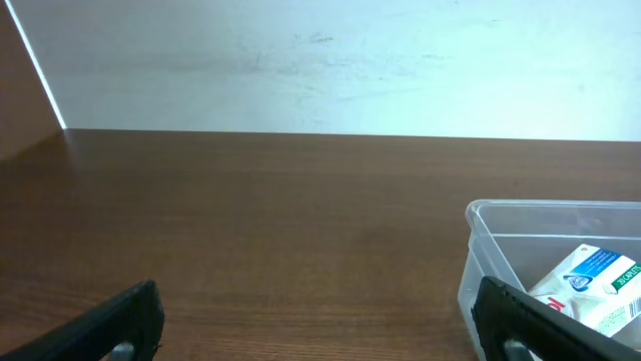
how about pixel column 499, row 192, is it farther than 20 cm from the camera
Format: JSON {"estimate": true}
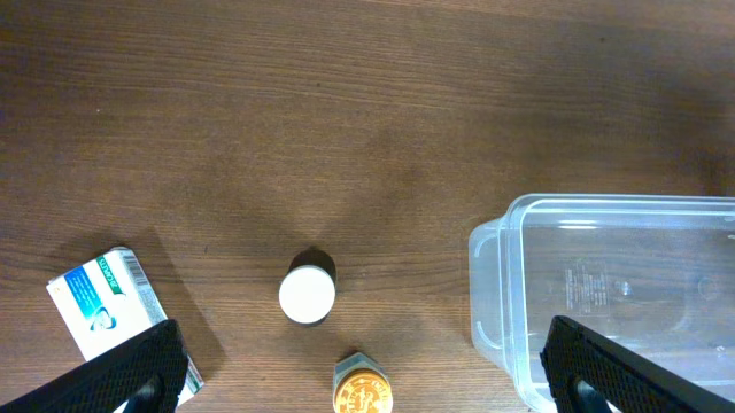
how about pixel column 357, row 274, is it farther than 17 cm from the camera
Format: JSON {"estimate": true}
